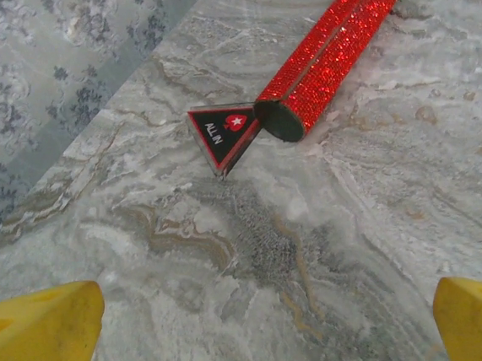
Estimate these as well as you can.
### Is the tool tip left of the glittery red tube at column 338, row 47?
Yes.

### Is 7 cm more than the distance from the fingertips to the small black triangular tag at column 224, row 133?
No.

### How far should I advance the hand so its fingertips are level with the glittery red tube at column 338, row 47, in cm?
About 15.8 cm.

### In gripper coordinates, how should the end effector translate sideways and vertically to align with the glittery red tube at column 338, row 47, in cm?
Right 4.6 cm, up 5.4 cm.

